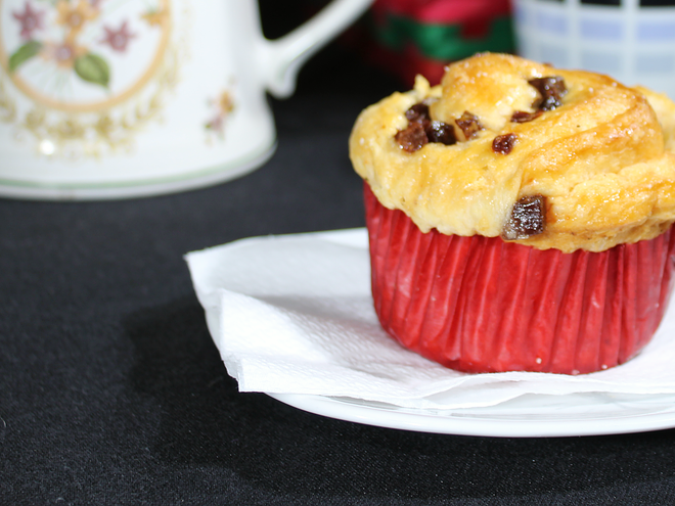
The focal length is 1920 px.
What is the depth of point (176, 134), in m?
0.540
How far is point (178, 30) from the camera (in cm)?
53.4
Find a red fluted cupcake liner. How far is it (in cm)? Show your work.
Location: (520, 296)
Edges: (372, 286), (666, 305)
Apparent size = √((666 − 372)² + (305 − 286)²) = 295 px
Physical size ≈ 6.4 cm
Depth = focal length × physical size / apparent size = 1920 × 6.4 / 295 = 41.7 cm
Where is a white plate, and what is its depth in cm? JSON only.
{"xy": [590, 408], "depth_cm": 40.0}
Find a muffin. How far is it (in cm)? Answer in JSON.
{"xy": [531, 215], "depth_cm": 40.8}
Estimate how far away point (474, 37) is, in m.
0.624
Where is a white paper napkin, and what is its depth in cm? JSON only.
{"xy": [354, 356], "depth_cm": 41.9}
